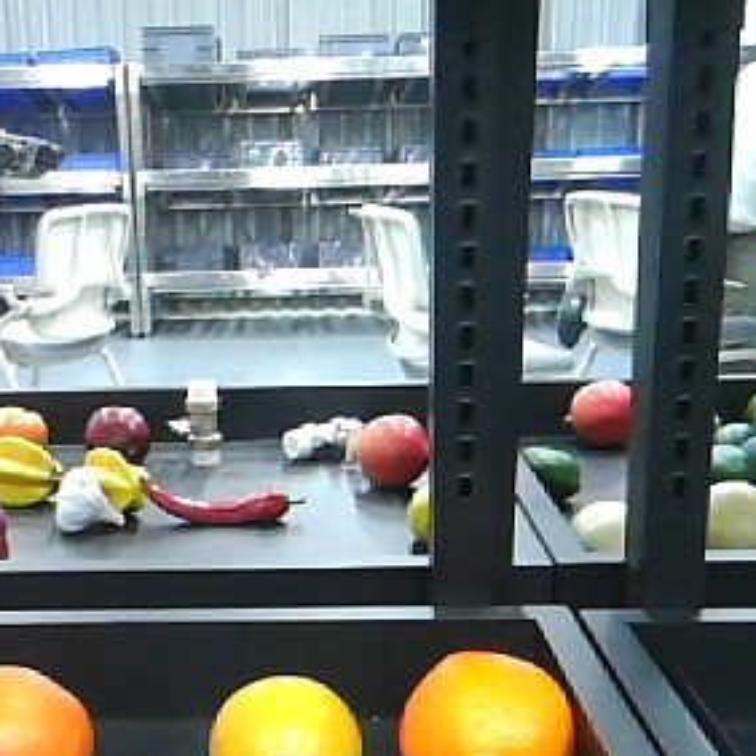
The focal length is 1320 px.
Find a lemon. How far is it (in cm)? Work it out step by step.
Location: (285, 714)
Edge pixels: (211, 747), (358, 731)
Size in pixels = √((358 - 211)² + (747 - 731)²) = 148 px
Real size ≈ 8.0 cm
Distance from the camera = focal length · real size / size in pixels = 1320 · 8.0 / 148 = 71.4 cm
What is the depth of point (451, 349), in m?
0.833
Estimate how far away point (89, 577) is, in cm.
97.3
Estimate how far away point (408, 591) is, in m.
0.956
